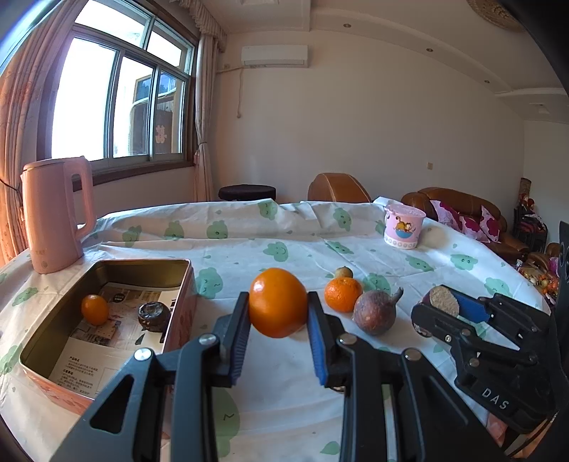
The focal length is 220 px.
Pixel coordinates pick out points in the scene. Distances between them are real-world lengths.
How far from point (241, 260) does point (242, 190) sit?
1875 millimetres

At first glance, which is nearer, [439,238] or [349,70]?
[439,238]

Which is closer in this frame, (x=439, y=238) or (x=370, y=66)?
(x=439, y=238)

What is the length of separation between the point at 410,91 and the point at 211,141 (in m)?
2.630

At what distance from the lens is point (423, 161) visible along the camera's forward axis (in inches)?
88.04

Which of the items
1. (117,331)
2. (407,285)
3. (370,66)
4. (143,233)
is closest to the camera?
(117,331)

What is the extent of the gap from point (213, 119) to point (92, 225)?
2.445m

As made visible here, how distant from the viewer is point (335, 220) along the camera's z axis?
0.489 metres

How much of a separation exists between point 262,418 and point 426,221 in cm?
55.8

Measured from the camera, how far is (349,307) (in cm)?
22.9

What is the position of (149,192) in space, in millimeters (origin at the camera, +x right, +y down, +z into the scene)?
(-1045, -415, 1508)

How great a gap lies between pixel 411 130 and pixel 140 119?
2.975 meters

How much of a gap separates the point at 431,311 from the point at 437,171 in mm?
3134

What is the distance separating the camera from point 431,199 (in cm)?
211.1

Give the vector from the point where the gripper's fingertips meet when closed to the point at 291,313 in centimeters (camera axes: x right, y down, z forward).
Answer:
(0.6, 0.0, -2.9)

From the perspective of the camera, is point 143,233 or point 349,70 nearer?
point 143,233

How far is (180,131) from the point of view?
1.928m

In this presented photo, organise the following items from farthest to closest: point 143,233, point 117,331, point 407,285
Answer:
point 143,233, point 407,285, point 117,331

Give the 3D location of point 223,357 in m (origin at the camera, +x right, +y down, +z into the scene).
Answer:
(-0.020, 0.042, 0.071)

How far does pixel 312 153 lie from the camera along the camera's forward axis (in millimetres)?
2381

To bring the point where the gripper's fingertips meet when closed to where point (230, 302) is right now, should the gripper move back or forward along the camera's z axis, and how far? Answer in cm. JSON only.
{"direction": "forward", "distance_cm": 11.9}

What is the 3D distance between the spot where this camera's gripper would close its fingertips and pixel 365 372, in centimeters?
7.8

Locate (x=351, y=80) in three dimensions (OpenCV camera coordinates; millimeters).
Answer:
(887, -1962, 1975)

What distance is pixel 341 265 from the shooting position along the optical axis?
343 millimetres

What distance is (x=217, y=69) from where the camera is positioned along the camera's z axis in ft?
6.547

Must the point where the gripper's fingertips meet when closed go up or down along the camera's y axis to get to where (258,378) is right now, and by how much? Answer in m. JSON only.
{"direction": "down", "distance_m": 0.077}

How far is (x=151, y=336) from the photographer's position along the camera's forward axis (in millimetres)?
180
